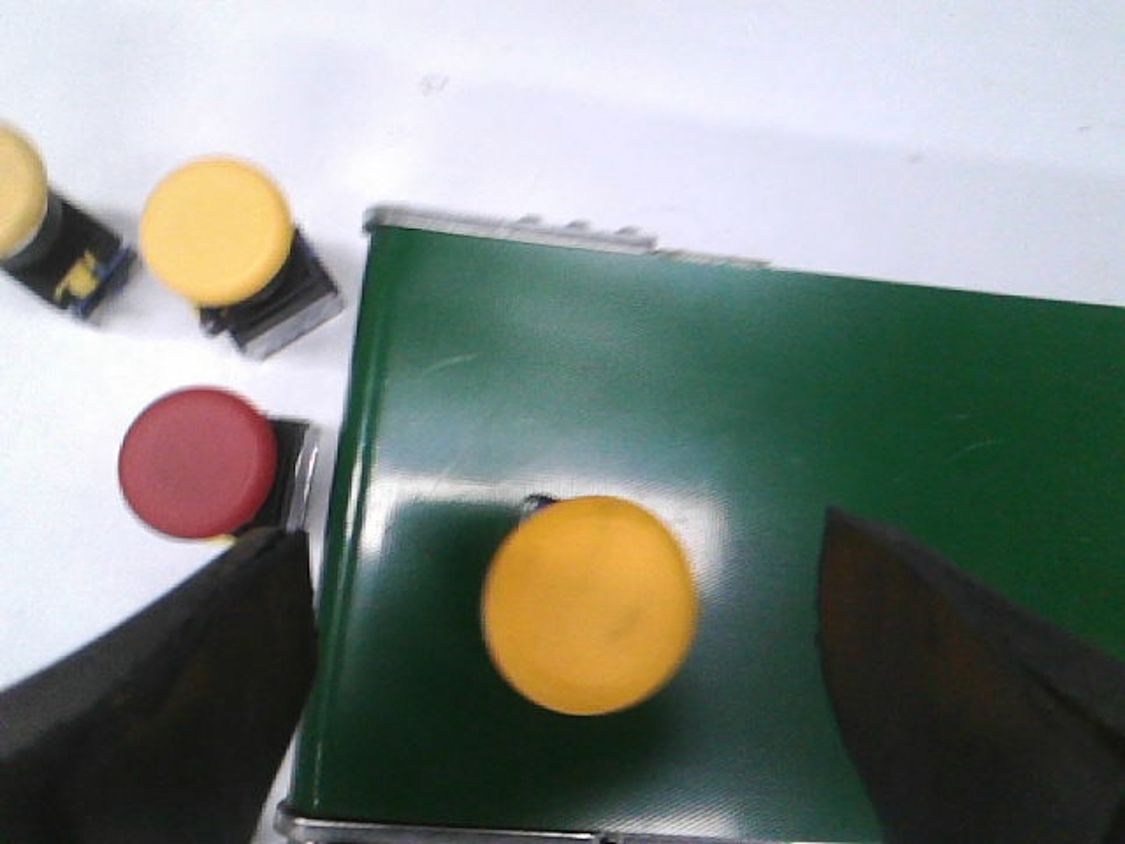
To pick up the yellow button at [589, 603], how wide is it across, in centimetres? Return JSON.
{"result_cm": 4.2}
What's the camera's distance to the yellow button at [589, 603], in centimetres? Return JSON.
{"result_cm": 16.1}
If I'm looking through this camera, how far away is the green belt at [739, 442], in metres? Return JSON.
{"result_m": 0.236}
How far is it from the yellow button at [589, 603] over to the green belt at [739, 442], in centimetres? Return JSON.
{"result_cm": 9.0}
